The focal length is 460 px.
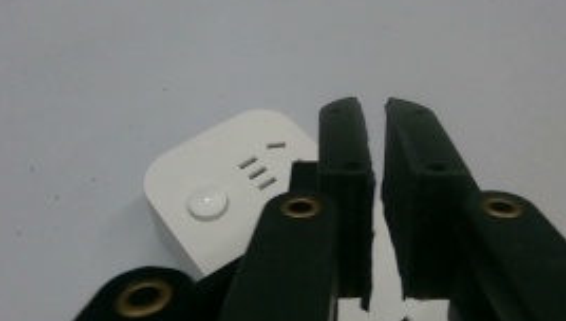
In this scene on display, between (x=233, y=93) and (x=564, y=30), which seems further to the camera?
(x=564, y=30)

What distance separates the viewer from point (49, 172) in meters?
0.229

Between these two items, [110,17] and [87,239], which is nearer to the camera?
[87,239]

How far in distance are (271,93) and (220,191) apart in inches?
3.84

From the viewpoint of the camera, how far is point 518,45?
0.284 m

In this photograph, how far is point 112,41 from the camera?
11.52 inches

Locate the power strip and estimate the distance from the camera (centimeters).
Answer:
(231, 184), 18.1 centimeters

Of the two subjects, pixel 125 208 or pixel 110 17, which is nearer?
pixel 125 208

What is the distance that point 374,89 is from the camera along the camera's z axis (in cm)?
26.0

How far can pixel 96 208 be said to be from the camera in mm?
215

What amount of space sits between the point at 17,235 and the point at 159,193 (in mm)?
73

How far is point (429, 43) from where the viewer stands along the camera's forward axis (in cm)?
28.6

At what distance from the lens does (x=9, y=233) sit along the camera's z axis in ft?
0.685

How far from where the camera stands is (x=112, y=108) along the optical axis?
0.837 feet

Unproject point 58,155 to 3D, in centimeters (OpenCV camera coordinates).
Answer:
(-10.7, -0.3, 23.6)

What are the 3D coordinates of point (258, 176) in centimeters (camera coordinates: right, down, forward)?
(-0.9, 0.6, 18.4)

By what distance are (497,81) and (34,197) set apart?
0.252 metres

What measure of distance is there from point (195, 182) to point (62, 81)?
13.5cm
